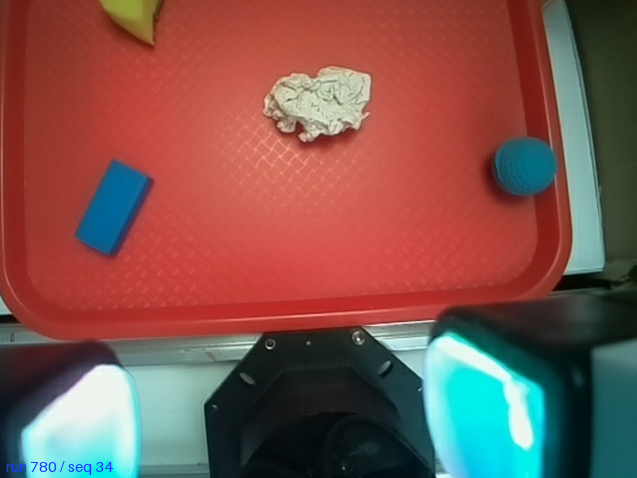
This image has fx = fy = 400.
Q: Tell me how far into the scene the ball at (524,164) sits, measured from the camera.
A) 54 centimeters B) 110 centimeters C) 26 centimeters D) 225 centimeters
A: C
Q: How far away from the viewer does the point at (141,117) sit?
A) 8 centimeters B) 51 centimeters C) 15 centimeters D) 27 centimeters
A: D
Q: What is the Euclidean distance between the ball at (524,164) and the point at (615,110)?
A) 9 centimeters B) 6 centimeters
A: A
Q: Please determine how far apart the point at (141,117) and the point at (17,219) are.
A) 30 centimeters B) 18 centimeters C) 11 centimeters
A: C
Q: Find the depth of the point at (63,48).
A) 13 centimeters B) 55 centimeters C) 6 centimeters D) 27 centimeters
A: D
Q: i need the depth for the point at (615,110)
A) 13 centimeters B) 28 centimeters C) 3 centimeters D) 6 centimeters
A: B
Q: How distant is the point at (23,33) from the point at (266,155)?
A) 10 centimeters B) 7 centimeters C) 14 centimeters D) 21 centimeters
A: D
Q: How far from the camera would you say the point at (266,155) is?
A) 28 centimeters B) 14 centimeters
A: A
